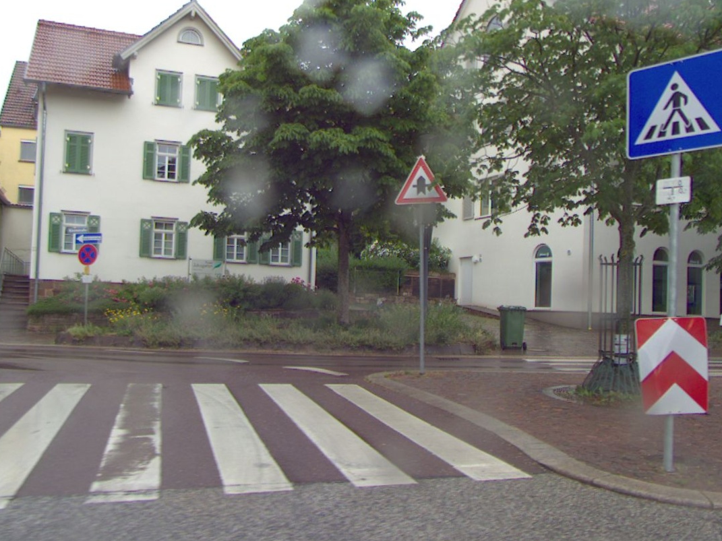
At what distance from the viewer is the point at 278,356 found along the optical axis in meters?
13.6

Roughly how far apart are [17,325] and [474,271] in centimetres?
1893

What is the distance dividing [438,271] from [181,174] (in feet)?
43.3

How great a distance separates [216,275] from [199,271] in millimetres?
914

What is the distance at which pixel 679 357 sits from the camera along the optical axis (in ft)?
18.8

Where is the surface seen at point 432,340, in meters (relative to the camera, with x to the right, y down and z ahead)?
(1.67, 1.62, 16.38)

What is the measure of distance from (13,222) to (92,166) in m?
12.2

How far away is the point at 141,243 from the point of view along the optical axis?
2257 cm

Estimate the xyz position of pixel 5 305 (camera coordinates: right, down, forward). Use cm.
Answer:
(-1177, 112, 2059)

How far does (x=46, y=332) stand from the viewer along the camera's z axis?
19235mm

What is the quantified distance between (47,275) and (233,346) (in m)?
9.19

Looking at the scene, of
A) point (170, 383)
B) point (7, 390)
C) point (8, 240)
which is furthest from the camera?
point (8, 240)

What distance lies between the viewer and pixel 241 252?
79.5ft

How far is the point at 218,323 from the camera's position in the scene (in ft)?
56.2

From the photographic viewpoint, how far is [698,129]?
5.75m

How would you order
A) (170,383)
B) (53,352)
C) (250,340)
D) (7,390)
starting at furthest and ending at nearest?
(53,352) > (250,340) > (170,383) > (7,390)

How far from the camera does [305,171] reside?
16.2 metres

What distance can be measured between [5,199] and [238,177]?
20103 mm

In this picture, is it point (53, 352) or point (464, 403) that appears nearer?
point (464, 403)

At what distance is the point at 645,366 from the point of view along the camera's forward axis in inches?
228

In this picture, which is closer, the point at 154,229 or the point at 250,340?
the point at 250,340

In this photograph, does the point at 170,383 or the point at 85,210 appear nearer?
the point at 170,383

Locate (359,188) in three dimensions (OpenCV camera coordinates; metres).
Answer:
(-0.08, -2.06, 17.58)
